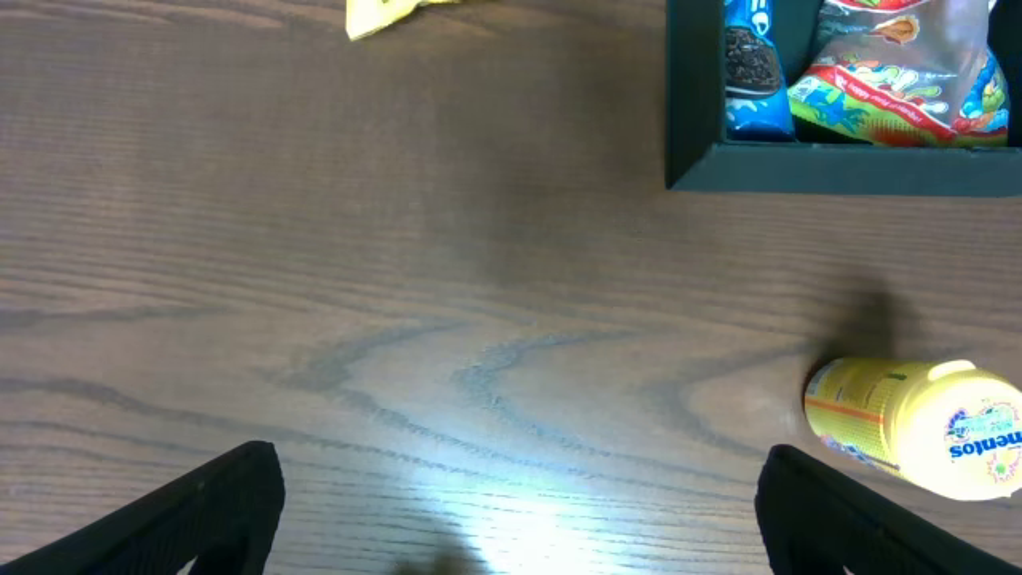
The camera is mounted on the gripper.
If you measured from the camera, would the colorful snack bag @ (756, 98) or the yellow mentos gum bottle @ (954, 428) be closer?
yellow mentos gum bottle
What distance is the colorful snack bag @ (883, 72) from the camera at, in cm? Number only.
27
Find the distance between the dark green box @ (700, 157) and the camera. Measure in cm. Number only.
26
